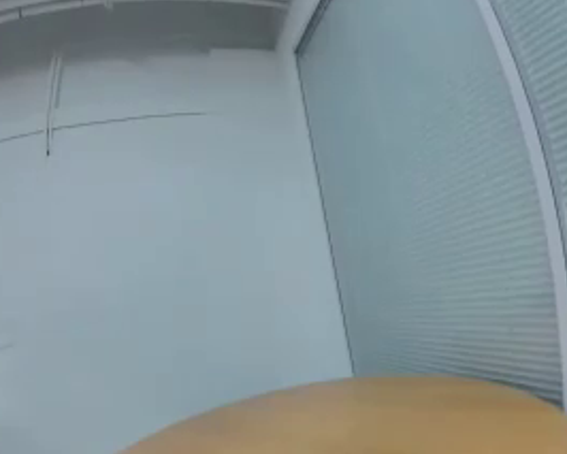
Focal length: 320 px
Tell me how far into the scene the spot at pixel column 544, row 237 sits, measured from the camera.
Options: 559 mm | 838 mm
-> 559 mm
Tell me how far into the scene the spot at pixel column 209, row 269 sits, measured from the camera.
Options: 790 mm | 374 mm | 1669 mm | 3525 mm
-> 1669 mm
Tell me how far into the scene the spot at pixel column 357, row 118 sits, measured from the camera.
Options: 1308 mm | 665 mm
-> 1308 mm
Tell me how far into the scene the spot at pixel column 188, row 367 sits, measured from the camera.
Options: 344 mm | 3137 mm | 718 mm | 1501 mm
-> 1501 mm
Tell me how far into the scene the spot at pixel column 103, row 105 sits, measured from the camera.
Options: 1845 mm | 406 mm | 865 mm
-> 1845 mm
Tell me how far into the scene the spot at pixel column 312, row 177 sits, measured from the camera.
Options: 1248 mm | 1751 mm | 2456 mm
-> 1751 mm
